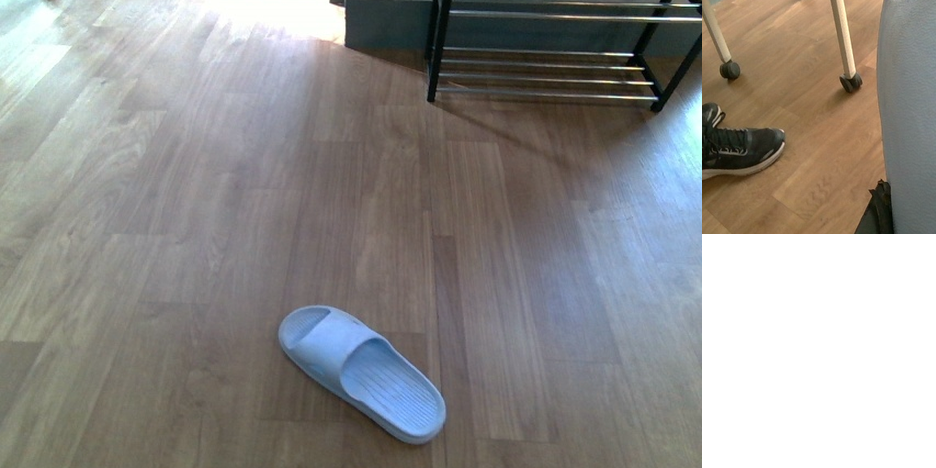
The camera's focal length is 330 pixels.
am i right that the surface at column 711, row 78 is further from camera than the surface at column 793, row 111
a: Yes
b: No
a

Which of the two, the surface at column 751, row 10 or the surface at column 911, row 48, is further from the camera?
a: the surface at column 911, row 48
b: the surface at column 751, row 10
b

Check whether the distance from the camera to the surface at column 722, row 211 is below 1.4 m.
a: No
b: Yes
b

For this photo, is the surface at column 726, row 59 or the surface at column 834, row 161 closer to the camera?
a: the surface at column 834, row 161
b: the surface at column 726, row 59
a

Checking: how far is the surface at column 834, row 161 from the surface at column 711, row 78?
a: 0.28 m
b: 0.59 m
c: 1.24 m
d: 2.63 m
b

